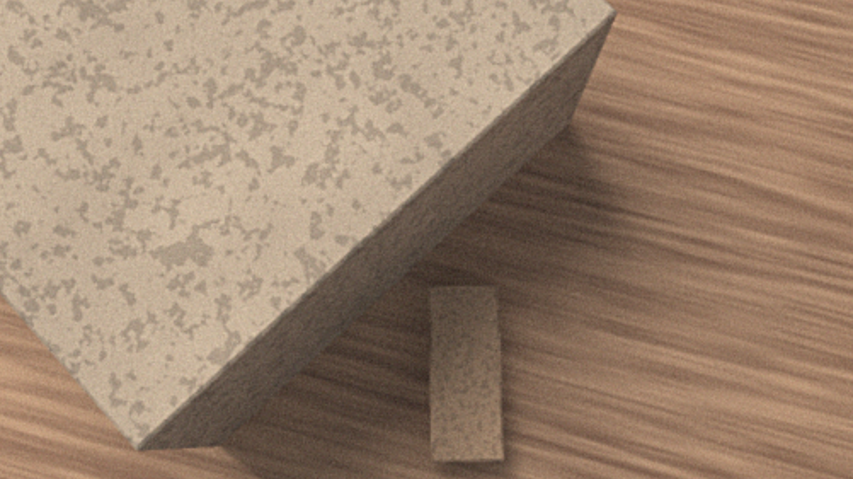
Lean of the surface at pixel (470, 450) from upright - 88 degrees
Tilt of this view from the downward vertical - 11 degrees
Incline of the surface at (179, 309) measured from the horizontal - 0 degrees
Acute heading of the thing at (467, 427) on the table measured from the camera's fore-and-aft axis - 1 degree
